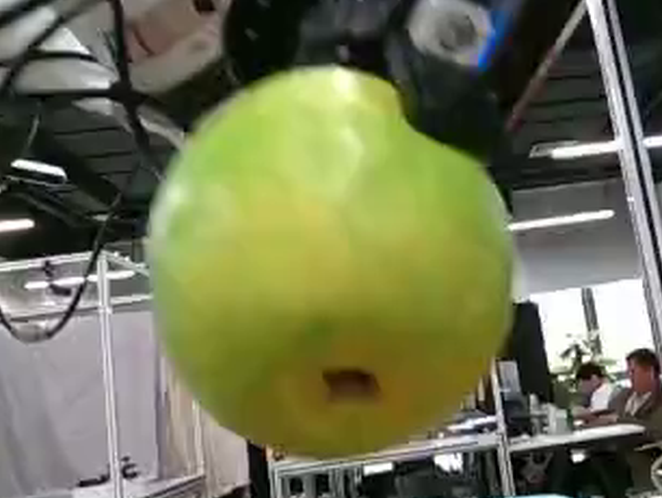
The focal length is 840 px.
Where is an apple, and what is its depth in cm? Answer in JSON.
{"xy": [329, 245], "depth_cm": 20.4}
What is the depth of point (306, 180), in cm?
21.0
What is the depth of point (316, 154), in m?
0.215
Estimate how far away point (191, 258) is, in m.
0.212
